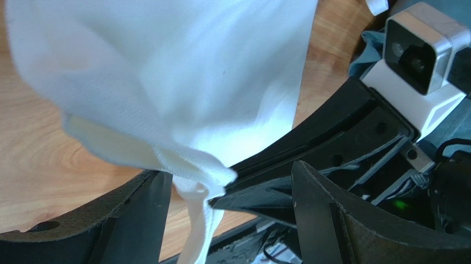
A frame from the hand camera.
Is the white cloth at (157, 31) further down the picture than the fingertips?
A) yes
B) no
B) no
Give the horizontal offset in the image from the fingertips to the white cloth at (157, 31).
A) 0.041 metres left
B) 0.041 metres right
A) 0.041 metres left
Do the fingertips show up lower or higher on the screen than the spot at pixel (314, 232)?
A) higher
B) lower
A) higher
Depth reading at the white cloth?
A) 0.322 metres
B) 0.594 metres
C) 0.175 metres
C) 0.175 metres
